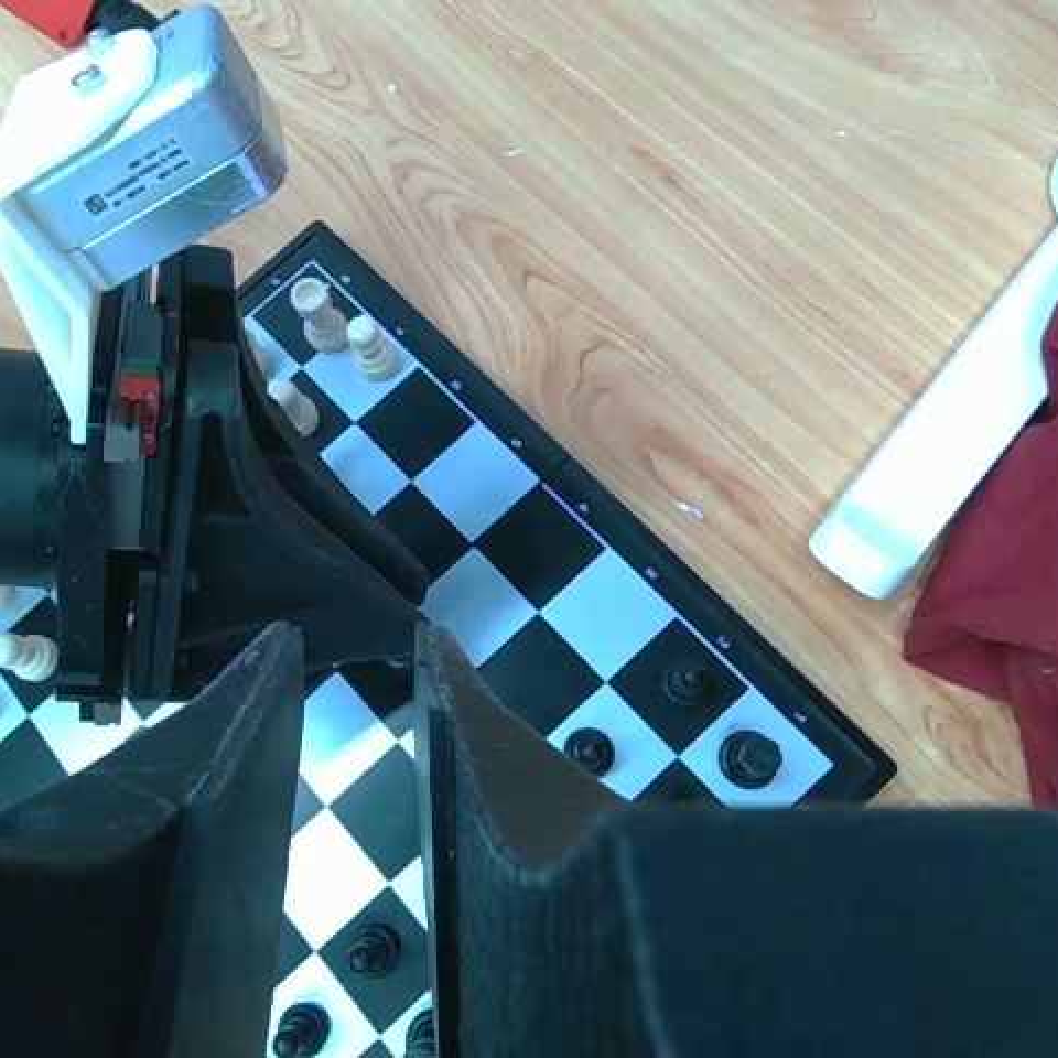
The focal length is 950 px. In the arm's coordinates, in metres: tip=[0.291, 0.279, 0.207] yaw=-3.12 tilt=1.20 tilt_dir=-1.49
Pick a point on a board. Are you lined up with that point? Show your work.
Board: at (627, 662)
Spot straight below the gripper: (462, 757)
Gap right in the image ≈ 0.056 m
Gap up in the image ≈ 0.028 m
Image right, in the arm's axes = (cos(yaw), sin(yaw)) = (cos(-3.12), sin(-3.12)) = (-1.000, -0.022)
Image up, in the arm's axes = (-sin(yaw), cos(yaw)) = (0.022, -1.000)
Move = gap right * image right + gap up * image up = 0.056 * (-1.000, -0.022) + 0.028 * (0.022, -1.000) = (-0.055, -0.029) m
Target = tip + move = (0.291, 0.279) + (-0.055, -0.029) = (0.236, 0.250) m
Length of the move = sqrt((-0.055)^2 + (-0.029)^2) = 0.062 m
Lined up (within 0.02 m)? 0.062 >= 0.02, so no
